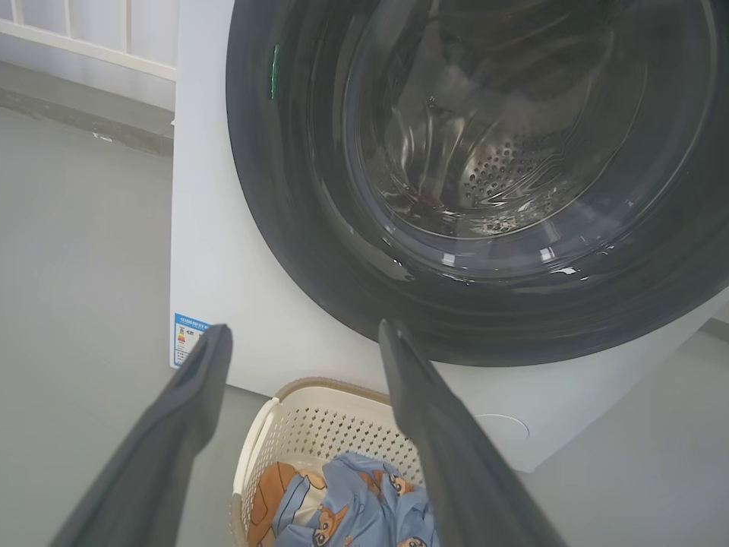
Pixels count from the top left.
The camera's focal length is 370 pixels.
Question: Camera-to-pixel 108,393 range? No need to be exact. Reply in plain English.
Answer: Estimated at 48 cm.

Question: What depth does the camera see pixel 469,251 at? No need to be exact. Reply in plain English.
Answer: 41 cm, roughly.

Question: Which would the camera see as farther away: pixel 617,428 or pixel 38,124? Reply in plain English.
Answer: It would be pixel 38,124.

